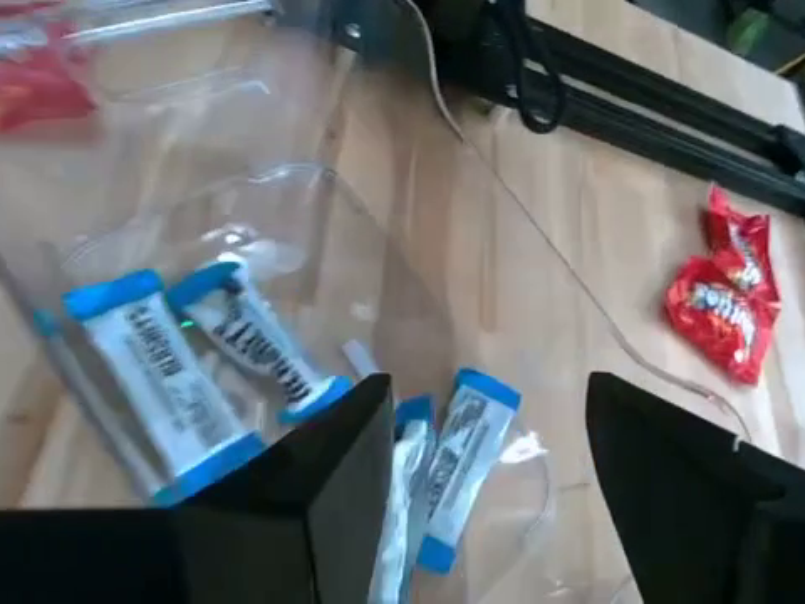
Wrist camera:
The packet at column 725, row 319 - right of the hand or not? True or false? True
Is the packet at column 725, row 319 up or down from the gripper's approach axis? Down
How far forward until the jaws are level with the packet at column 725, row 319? Roughly 23.9 centimeters
